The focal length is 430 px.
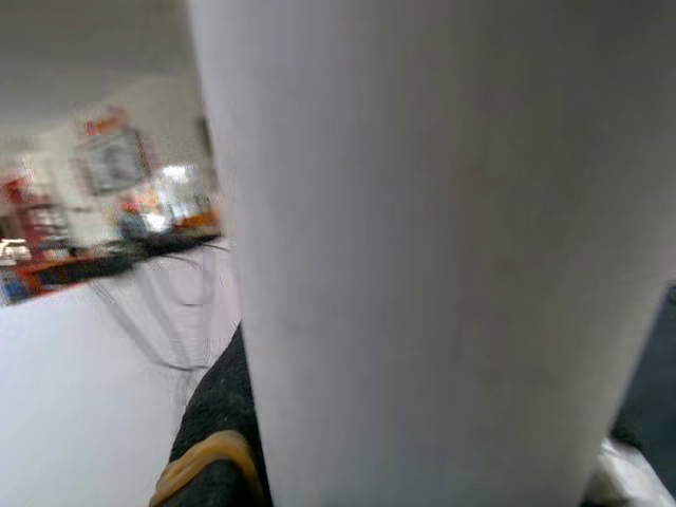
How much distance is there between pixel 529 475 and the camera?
60mm

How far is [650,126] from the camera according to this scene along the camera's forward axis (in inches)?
1.64

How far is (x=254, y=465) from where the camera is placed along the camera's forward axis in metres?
0.07

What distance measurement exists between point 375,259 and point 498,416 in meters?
0.03

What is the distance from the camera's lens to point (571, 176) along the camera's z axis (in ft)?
0.14

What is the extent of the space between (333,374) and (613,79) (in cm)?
4.4

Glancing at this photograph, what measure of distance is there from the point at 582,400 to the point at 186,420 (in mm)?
59

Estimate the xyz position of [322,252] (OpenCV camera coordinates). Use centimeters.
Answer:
(-0.2, 0.0, 4.9)

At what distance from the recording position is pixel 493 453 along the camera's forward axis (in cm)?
5.8

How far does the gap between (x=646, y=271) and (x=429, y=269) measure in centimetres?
2.5

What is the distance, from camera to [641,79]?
0.132 ft

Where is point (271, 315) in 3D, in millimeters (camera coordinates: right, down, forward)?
(-9, 9, 56)

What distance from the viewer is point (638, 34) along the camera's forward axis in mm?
39

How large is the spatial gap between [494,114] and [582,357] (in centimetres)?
3.2

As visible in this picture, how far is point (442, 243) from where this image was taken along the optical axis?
45 millimetres

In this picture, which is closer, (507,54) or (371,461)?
(507,54)

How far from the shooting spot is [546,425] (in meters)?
0.06

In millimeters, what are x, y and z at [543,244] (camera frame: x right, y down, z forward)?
(21, -1, 44)
